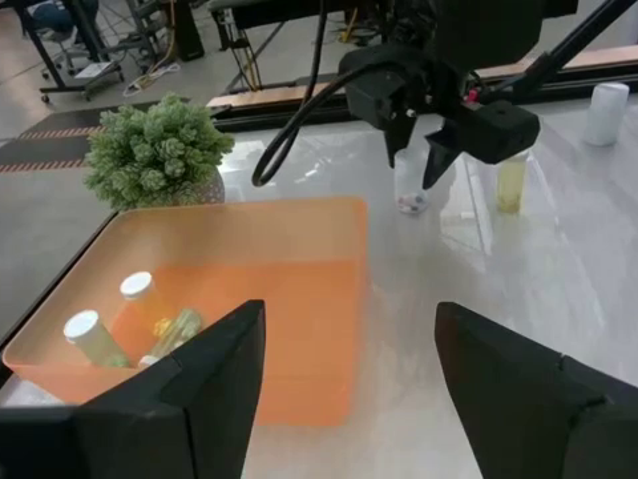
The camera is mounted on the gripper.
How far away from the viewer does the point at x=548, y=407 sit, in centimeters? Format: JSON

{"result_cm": 6.4}

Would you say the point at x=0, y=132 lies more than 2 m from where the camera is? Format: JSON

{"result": true}

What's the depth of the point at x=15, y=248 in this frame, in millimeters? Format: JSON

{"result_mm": 2207}

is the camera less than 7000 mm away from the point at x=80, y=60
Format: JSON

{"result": true}

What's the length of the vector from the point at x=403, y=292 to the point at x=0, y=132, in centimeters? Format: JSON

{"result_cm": 429.7}

